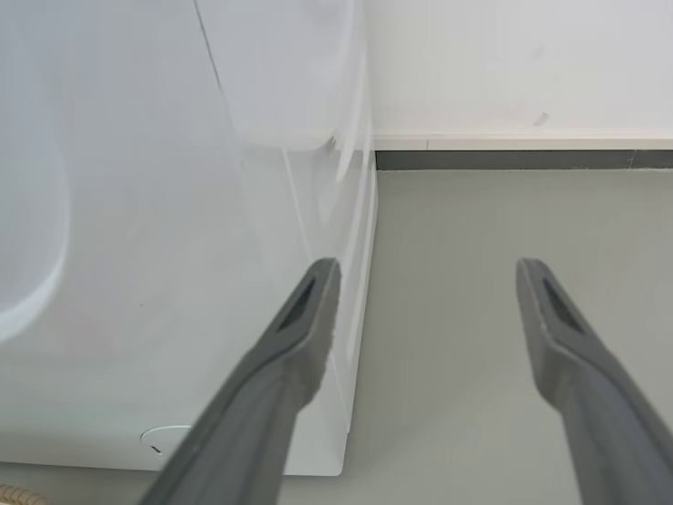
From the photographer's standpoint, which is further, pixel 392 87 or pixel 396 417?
pixel 392 87

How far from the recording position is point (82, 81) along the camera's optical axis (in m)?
0.19

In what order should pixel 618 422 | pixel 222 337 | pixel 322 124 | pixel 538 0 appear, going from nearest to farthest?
pixel 618 422, pixel 222 337, pixel 322 124, pixel 538 0

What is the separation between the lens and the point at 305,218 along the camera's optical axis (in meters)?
0.31

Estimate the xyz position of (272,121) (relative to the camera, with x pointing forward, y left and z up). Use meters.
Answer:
(0.240, 0.033, 0.068)

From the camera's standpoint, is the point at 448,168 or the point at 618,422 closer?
the point at 618,422

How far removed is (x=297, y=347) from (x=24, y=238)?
265mm

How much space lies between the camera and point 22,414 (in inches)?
16.39

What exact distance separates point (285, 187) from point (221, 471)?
20.7 cm

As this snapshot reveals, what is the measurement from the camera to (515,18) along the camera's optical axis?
2.180ft

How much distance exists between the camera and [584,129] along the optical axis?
2.468 ft

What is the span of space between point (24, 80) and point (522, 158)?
2.565 ft

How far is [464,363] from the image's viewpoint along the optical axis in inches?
21.56

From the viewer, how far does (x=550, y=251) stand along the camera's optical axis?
661mm

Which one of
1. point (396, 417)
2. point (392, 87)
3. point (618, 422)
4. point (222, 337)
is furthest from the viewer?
point (392, 87)

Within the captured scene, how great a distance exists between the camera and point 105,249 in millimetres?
250

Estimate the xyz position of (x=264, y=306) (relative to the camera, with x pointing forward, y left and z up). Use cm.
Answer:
(27.0, 4.0, -3.1)

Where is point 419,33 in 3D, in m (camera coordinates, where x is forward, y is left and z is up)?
(0.714, -0.135, 0.360)

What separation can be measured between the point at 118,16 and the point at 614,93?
31.34 inches

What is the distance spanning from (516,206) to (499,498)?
492 mm

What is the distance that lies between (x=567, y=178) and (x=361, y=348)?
525mm

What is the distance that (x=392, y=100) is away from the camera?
0.80 meters

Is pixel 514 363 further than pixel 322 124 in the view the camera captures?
Yes
